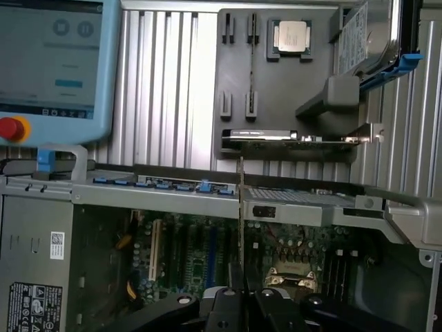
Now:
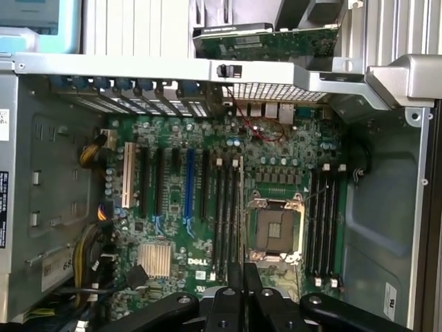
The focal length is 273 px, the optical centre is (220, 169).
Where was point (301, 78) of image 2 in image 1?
[327, 217]
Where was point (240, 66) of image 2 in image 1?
[274, 208]
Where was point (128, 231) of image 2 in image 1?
[152, 299]
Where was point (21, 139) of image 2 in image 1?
[73, 255]
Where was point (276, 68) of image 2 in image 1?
[306, 210]
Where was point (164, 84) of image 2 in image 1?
hidden
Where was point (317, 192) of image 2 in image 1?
[329, 272]
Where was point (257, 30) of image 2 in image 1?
[283, 137]
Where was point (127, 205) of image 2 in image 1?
[153, 278]
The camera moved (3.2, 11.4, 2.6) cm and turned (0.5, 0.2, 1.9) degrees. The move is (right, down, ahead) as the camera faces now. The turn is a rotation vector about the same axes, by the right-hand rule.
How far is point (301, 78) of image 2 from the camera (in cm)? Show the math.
Same point in image 1: (327, 217)
Lens distortion: small
Corrected for the turn = (327, 217) rotated by (-0.5, -0.2, -1.9) degrees = (328, 216)
Shift in y = 216 - 78 = 138 px
Pixels from centre = 216 - 169 = 47 px
Depth = (focal length · move down - pixels from centre · move ahead) / shift = (273 · 11.4 - 47 · 2.6) / 138 = (3112.2 - 122.2) / 138 = 2990 / 138 = 21.7 cm
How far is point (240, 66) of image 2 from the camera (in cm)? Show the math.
Same point in image 1: (274, 208)
Lens distortion: small
Corrected for the turn = (274, 208) rotated by (-0.5, -0.2, -1.9) degrees = (274, 209)
Shift in y = 209 - 66 = 143 px
Pixels from centre = 209 - 169 = 40 px
Depth = (focal length · move down - pixels from centre · move ahead) / shift = (273 · 11.4 - 40 · 2.6) / 143 = (3112.2 - 104) / 143 = 3008.2 / 143 = 21.0 cm
